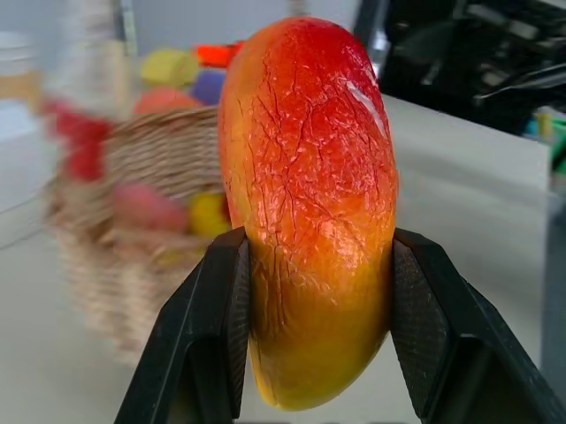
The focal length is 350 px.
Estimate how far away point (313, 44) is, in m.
0.090
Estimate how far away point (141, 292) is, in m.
0.168
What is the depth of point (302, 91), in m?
0.086
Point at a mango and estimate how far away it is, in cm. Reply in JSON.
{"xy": [309, 170], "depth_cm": 8.1}
